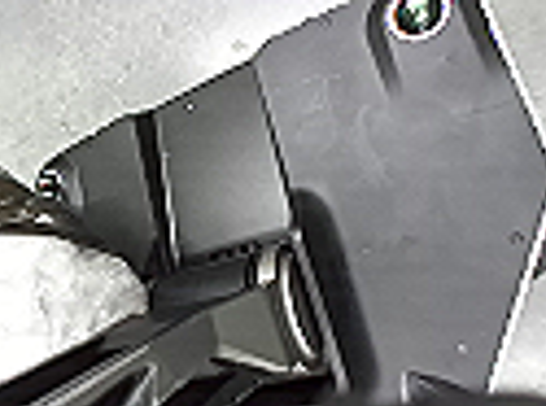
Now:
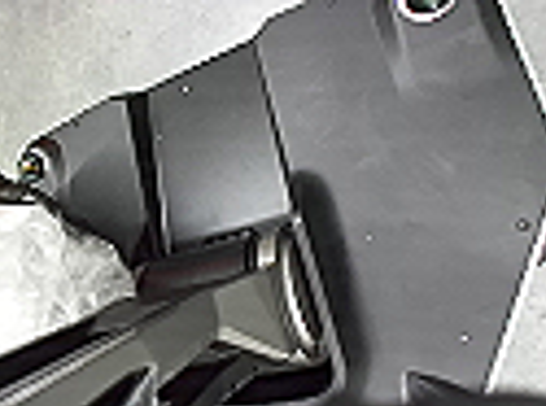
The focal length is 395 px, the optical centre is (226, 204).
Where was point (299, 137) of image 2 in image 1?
[298, 154]
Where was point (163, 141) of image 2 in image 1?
[171, 159]
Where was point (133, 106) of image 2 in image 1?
[141, 126]
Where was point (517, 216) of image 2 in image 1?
[511, 229]
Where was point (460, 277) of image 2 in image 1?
[456, 289]
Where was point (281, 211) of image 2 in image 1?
[282, 225]
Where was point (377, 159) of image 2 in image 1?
[374, 175]
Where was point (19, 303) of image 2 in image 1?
[34, 323]
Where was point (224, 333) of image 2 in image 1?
[223, 351]
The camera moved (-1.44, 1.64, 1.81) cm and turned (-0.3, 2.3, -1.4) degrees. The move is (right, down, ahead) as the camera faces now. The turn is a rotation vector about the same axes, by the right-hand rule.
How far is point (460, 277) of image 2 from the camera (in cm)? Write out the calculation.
Same point in image 1: (456, 289)
Lens distortion: small
Corrected for the turn = (456, 289) rotated by (0.3, -2.3, 1.4) degrees = (433, 290)
Parallax in x = 433 - 460 = -27 px
Pixels from centre = 433 - 226 = 207 px
Depth = (focal length * move right - pixels from centre * move ahead) / parallax = (395 * (-1.44) - 207 * 1.81) / (-27) = (-568.8 - 374.67) / (-27) = -943.47 / (-27) = 34.9 cm
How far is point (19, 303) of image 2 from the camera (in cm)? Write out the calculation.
Same point in image 1: (34, 323)
Lens distortion: small
Corrected for the turn = (34, 323) rotated by (0.3, -2.3, 1.4) degrees = (11, 318)
Parallax in y = 318 - 303 = 15 px
Pixels from centre = 318 - 204 = 114 px
Depth = (focal length * move down - pixels from centre * move ahead) / parallax = (395 * 1.64 - 114 * 1.81) / 15 = (647.8 - 206.34) / 15 = 441.46 / 15 = 29.4 cm
